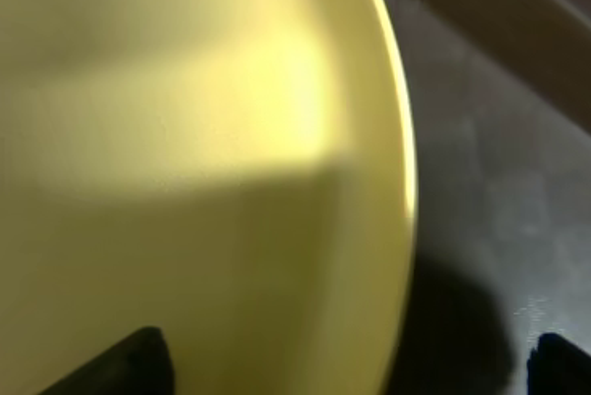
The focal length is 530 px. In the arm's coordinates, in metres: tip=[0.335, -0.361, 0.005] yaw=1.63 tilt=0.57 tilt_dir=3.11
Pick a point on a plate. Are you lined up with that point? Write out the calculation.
Plate: at (105, 124)
Where the gripper would land: (345, 358)
Gap right in the picture ≈ -0.047 m
Gap up in the picture ≈ 0.044 m
Picture right, in the arm's axes = (cos(yaw), sin(yaw)) = (cos(1.63), sin(1.63)) = (-0.059, 0.998)
Picture up, in the arm's axes = (-sin(yaw), cos(yaw)) = (-0.998, -0.059)
Move = gap right * picture right + gap up * picture up = -0.047 * (-0.059, 0.998) + 0.044 * (-0.998, -0.059) = (-0.041, -0.050) m
Target = tip + move = (0.335, -0.361) + (-0.041, -0.050) = (0.294, -0.411) m
Length of the move = sqrt((-0.041)^2 + (-0.050)^2) = 0.065 m
Lined up (within 0.02 m)? 0.065 >= 0.02, so no
